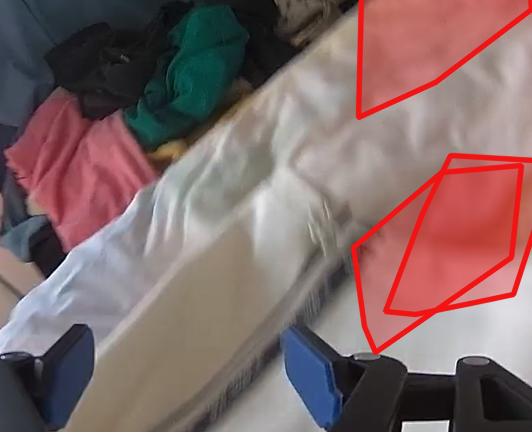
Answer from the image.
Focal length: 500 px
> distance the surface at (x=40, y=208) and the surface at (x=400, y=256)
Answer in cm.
101.9 cm
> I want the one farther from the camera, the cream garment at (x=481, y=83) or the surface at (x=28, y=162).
The surface at (x=28, y=162)
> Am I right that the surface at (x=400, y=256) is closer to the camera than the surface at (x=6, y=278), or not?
Yes
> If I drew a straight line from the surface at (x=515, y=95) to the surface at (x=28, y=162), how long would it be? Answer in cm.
108.3 cm
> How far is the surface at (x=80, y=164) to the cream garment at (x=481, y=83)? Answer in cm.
91.2 cm
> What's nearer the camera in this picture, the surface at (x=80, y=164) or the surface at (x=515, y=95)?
The surface at (x=515, y=95)
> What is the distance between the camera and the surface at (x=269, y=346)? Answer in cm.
28.6 cm
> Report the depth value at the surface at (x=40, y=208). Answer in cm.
110.3 cm
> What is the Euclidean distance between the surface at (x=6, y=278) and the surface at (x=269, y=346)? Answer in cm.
114.4 cm
